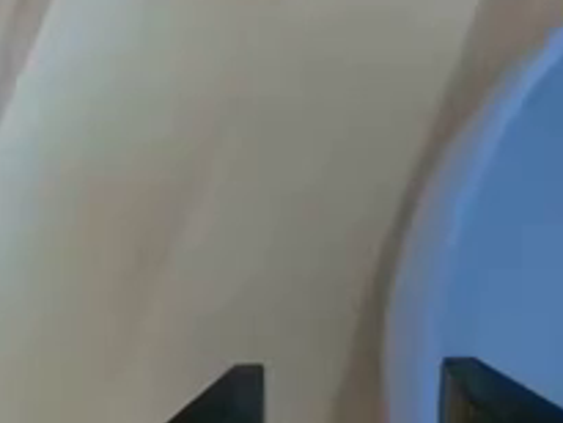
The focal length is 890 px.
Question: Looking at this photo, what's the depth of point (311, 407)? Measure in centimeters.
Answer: 20.0 cm

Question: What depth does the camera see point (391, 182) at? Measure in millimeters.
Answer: 203 mm

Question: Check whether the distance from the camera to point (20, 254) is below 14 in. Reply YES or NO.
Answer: YES

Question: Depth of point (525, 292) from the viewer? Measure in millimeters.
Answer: 202 mm

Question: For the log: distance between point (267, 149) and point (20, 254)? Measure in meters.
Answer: 0.057 m

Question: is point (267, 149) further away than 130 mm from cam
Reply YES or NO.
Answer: YES

